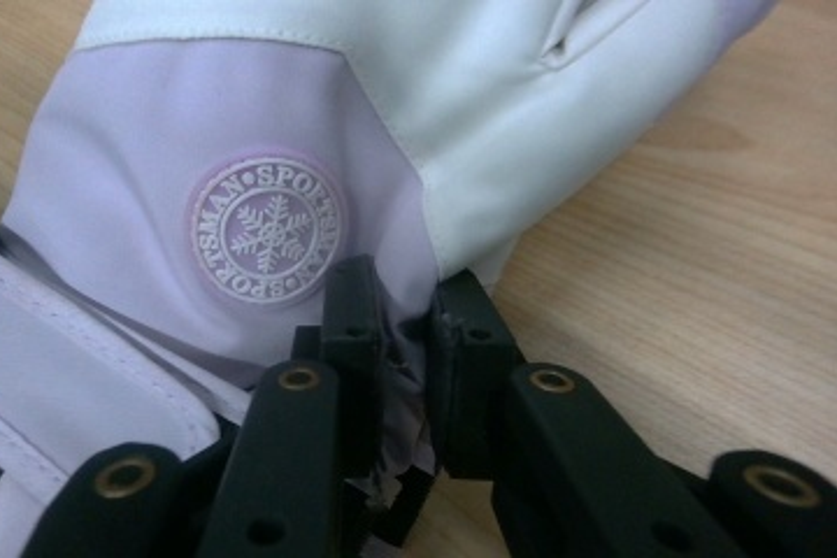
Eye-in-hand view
Prompt: The round snowflake badge — depth in millimeters?
Response: 92 millimetres from the camera.

Prompt: Need depth of the glove from the camera. (in millimeters)
Response: Looks like 90 millimetres.

Prompt: Quick check: the round snowflake badge wider than 10 millimetres?
Response: yes

